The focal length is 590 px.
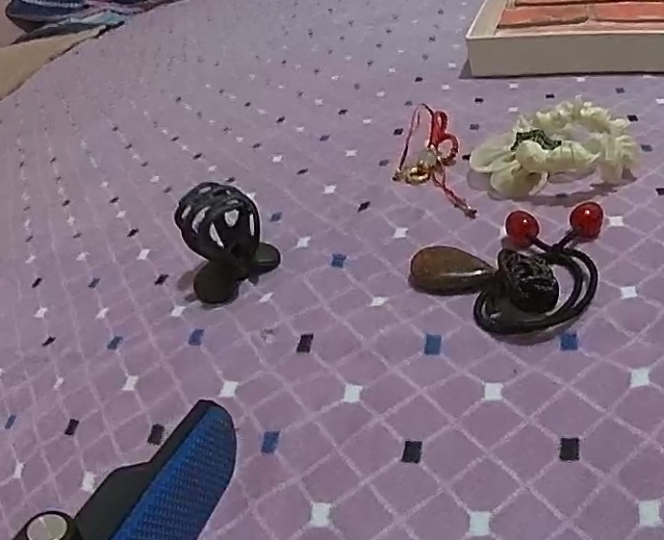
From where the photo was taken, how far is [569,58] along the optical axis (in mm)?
413

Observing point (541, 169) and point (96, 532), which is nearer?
point (96, 532)

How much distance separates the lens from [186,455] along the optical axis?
0.335 feet

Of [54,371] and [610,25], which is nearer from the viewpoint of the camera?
[54,371]

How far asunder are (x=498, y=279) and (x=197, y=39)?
0.745m

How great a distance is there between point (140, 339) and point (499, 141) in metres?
0.219

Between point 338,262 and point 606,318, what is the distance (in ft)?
0.426

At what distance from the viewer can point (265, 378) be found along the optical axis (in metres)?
0.240

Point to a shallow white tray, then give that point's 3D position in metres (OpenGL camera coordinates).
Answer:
[662, 54], at (0.244, 0.165, -0.379)

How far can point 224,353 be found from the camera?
25.8 cm

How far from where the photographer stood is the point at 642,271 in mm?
228

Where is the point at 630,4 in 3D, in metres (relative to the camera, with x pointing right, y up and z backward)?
(0.307, 0.287, -0.531)

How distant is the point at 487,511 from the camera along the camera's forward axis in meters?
0.172

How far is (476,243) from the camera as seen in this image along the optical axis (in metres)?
0.275

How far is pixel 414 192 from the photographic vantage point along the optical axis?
1.058 ft

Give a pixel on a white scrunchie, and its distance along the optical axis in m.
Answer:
(553, 150), 0.275 m

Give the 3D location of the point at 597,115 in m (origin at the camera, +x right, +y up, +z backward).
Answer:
(0.143, 0.085, -0.294)

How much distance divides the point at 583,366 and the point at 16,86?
44.73 inches

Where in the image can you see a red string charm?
[428,150]

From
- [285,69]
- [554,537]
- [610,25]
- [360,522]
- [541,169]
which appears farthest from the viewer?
[285,69]
